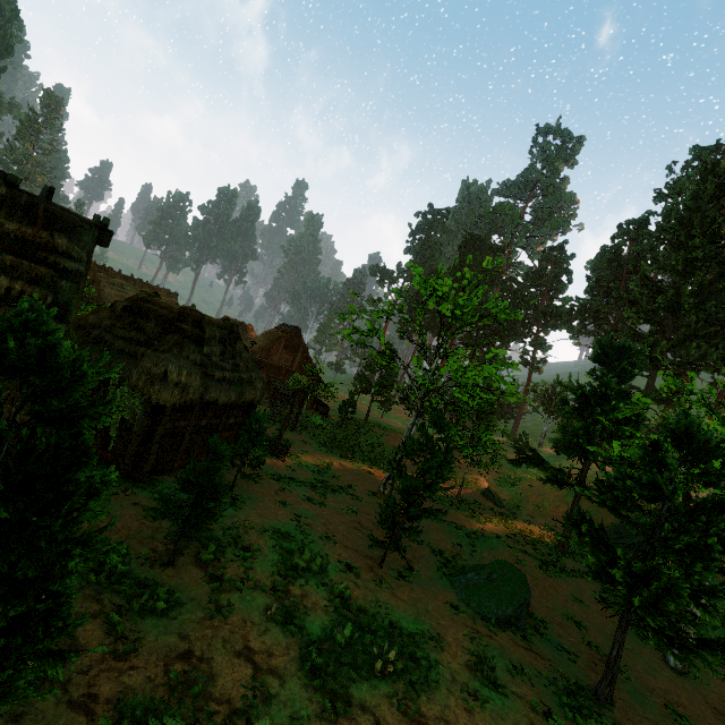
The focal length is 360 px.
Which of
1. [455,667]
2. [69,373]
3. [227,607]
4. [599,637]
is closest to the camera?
[69,373]

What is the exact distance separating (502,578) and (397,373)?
26262 millimetres

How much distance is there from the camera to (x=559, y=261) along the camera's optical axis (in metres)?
54.4

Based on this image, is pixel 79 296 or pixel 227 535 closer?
pixel 79 296

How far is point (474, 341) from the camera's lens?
2211 inches

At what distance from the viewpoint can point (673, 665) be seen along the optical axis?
1362 centimetres

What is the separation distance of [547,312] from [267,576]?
1894 inches

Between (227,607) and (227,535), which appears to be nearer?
(227,607)

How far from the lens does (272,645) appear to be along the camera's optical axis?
8.60 m

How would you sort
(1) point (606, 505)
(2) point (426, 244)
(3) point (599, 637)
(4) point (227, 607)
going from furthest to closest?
(2) point (426, 244) → (3) point (599, 637) → (1) point (606, 505) → (4) point (227, 607)

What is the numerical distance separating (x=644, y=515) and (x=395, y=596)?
320 inches

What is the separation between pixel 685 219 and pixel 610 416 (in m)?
30.3

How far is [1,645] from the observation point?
337 cm

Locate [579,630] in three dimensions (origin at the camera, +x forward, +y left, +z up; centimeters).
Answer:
(1407, -842, -1040)

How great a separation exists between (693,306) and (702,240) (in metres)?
6.39

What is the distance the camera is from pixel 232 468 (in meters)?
17.6

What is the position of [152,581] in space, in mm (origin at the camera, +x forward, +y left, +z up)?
(9062, 5253, -5480)

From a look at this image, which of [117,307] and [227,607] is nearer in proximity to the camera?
[227,607]

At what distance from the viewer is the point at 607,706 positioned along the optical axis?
34.3 ft

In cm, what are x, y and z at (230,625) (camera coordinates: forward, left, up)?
(871, 317, -633)

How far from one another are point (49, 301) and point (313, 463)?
1626 cm

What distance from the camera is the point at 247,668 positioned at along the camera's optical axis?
7797 millimetres

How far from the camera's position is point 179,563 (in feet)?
33.0
